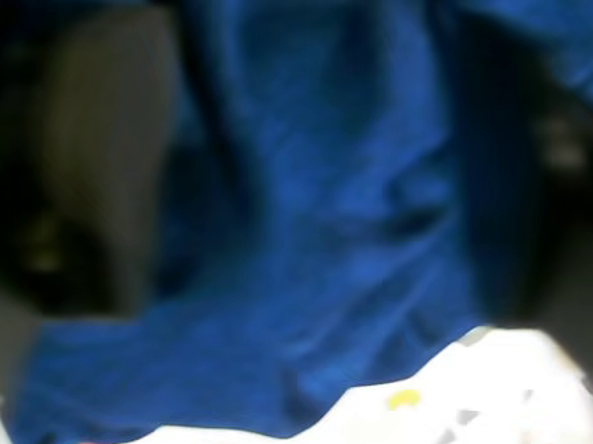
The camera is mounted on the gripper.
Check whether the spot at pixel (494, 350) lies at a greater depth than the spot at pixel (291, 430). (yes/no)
yes
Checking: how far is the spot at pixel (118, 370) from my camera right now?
16.2 centimeters
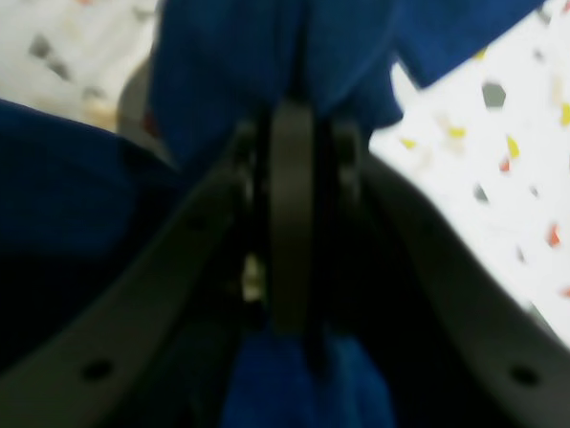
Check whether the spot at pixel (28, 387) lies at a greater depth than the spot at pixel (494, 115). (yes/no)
no
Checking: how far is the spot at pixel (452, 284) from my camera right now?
7.0 centimeters
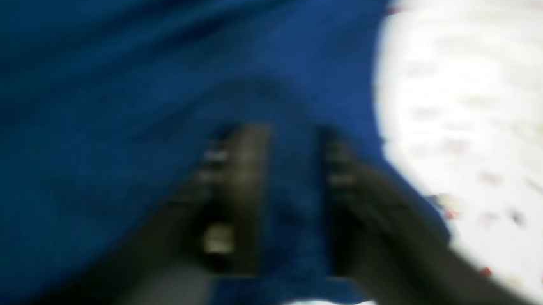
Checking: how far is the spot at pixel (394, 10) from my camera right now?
19.8 centimeters
